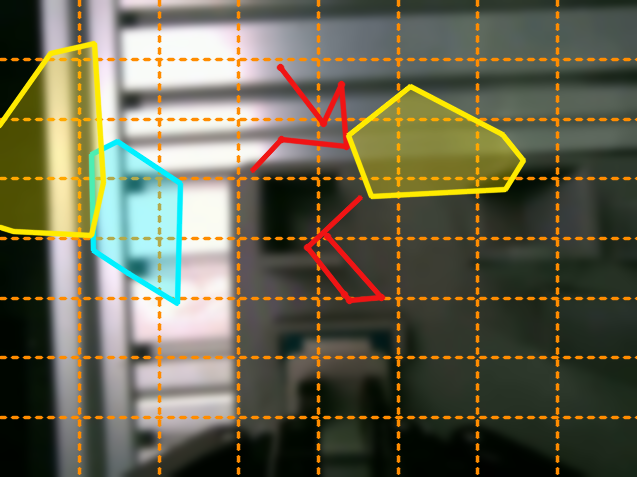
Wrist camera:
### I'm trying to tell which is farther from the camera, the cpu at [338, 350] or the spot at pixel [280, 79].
the spot at pixel [280, 79]

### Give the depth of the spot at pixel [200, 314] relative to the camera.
about 0.184 meters

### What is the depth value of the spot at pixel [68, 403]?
about 0.180 meters

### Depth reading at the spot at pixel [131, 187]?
about 0.188 meters

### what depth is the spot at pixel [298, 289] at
about 0.179 meters

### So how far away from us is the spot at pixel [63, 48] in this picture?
about 0.187 meters

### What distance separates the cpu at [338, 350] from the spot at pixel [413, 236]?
about 0.061 meters

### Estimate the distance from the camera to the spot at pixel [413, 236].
about 0.180 meters

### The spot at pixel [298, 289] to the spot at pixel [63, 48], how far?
about 0.161 meters

